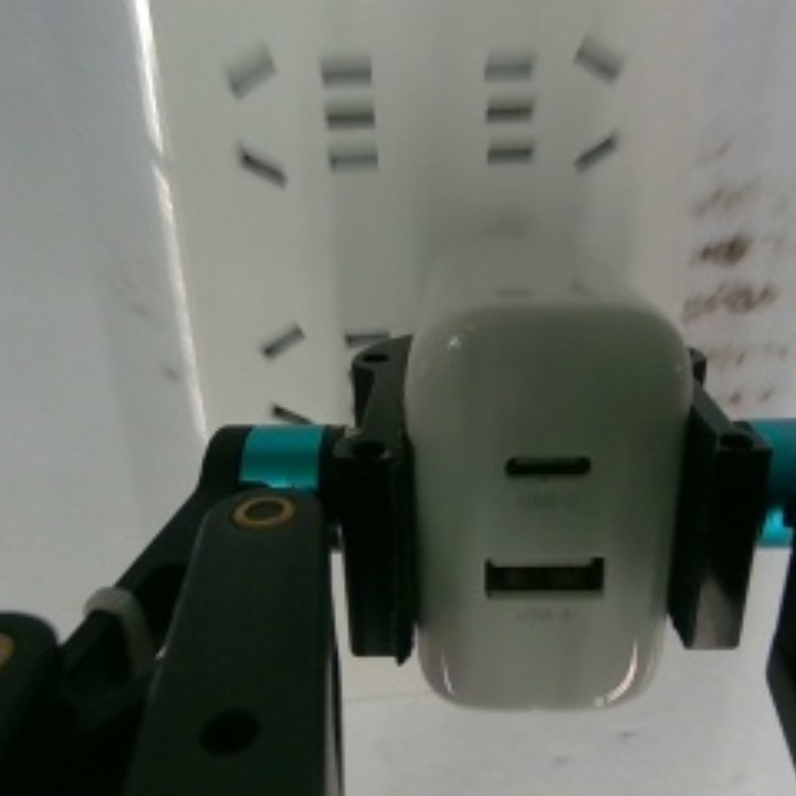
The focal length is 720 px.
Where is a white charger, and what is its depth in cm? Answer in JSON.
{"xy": [545, 389], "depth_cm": 8.3}
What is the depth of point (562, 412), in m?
0.08
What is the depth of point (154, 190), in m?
0.14
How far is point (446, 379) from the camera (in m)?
0.08
